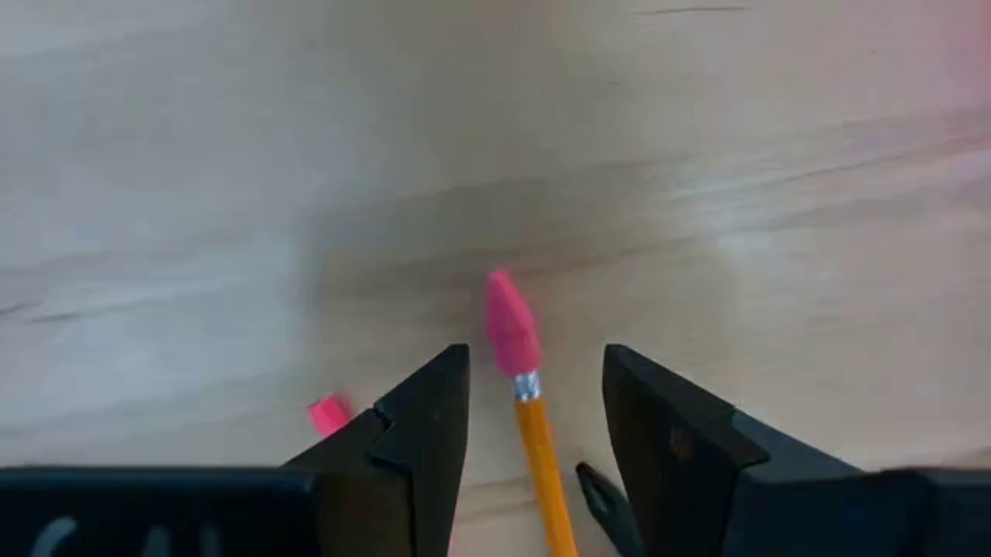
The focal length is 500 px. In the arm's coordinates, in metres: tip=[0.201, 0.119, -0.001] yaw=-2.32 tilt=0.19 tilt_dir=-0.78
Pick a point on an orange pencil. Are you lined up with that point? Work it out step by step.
Orange pencil: pixel (533, 438)
Spot straight below the gripper: (539, 348)
Gap right in the picture ≈ -0.001 m
Gap up in the picture ≈ -0.024 m
Picture right, in the arm's axes = (cos(yaw), sin(yaw)) = (cos(-2.32), sin(-2.32)) = (-0.681, -0.732)
Picture up, in the arm's axes = (-sin(yaw), cos(yaw)) = (0.732, -0.681)
Move = gap right × picture right + gap up × picture up = -0.001 × (-0.681, -0.732) + (-0.024) × (0.732, -0.681) = (-0.017, 0.017) m
New position = tip + move = (0.201, 0.119) + (-0.017, 0.017) = (0.184, 0.136) m
Length of the move = √((-0.017)² + 0.017²) = 0.024 m
Lined up (within 0.02 m)? 0.024 ≥ 0.02, so no
